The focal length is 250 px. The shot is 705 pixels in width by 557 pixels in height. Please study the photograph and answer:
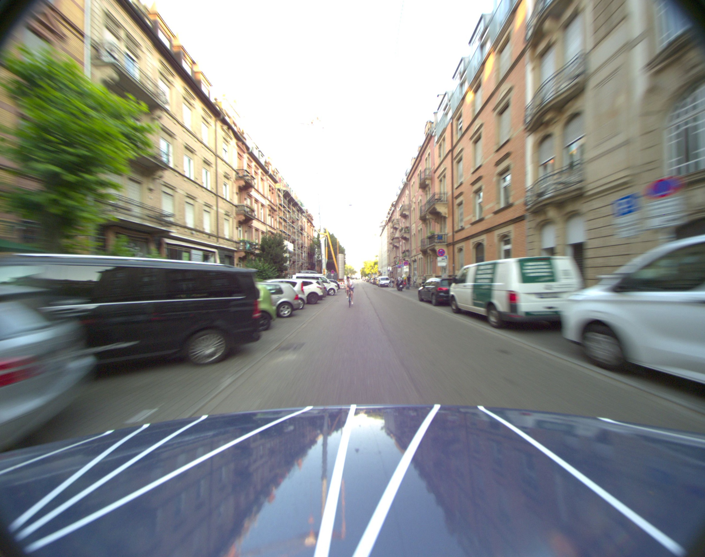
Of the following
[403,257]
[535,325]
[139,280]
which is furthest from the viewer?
[403,257]

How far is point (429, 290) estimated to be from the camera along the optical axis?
1284cm

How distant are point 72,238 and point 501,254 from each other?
18165mm

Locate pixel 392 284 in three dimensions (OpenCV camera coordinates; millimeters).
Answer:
(6049, 531, 39138)

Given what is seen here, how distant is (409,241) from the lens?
122 ft

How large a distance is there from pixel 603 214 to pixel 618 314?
248 inches

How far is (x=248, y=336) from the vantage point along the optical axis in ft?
16.1

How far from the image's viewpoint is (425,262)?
2776 cm

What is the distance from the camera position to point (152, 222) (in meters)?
14.7

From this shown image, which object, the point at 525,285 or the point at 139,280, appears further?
the point at 525,285

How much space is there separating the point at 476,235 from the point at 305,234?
4661 cm

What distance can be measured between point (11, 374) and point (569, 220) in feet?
43.2

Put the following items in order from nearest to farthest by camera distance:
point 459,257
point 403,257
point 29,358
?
point 29,358 → point 459,257 → point 403,257

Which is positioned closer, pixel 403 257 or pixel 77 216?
pixel 77 216

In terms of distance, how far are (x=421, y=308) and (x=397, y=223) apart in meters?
36.3

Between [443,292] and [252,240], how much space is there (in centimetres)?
2398

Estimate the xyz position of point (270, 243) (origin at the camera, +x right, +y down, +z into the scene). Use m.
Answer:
(-8.80, -3.95, 26.23)

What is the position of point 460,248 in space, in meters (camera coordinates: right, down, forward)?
(8.09, -2.44, 18.72)

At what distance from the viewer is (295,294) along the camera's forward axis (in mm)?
10202

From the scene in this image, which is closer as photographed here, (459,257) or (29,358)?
(29,358)

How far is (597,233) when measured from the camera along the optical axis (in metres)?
7.88

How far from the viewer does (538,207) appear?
971 cm

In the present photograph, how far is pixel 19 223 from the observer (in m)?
7.69
